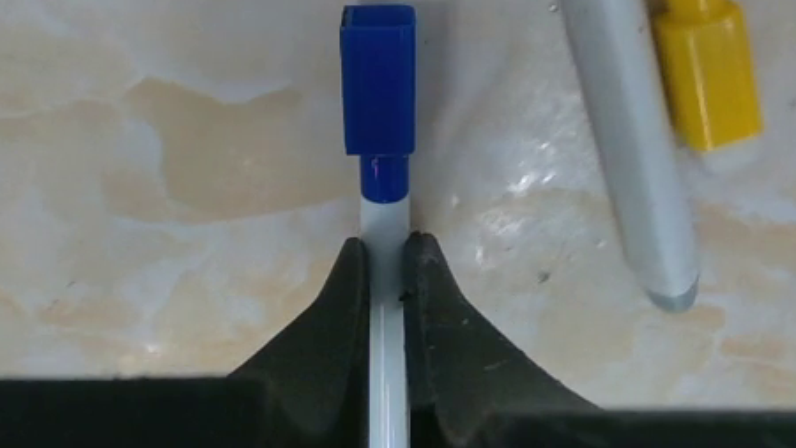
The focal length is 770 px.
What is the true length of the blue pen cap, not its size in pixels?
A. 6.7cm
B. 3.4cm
B
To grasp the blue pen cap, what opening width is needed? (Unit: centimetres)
1.2cm
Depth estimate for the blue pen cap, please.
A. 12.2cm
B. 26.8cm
A
